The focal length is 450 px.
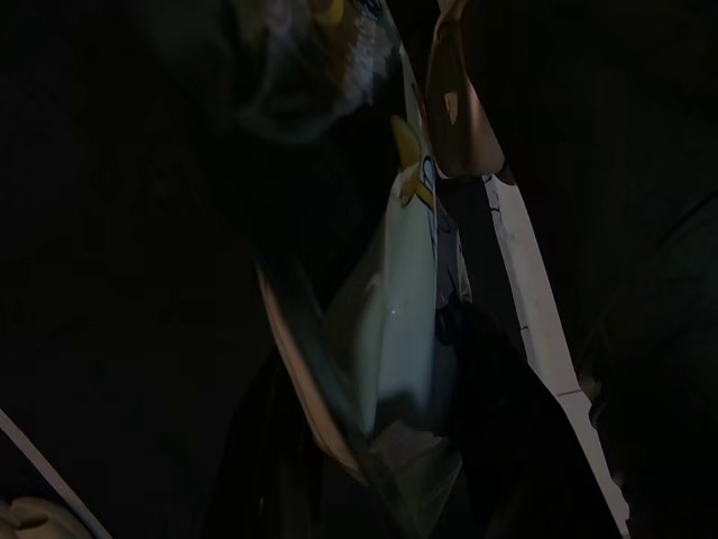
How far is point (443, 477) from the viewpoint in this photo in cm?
7.9

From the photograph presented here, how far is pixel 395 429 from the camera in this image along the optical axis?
7.0 centimetres

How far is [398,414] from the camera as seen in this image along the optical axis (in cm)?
7.0

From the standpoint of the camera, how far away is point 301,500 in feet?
0.222

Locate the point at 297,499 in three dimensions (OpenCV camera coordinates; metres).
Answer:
(-0.009, 0.034, 0.067)

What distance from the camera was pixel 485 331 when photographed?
8.3cm

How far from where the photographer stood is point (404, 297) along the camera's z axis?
2.84 inches

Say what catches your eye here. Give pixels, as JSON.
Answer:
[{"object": "crinkly clear packet", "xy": [393, 281]}]

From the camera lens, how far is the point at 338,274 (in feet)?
0.214

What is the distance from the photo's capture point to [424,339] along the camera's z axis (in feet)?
0.246

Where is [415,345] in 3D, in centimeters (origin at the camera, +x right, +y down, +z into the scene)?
(0.9, 1.2, 7.3)
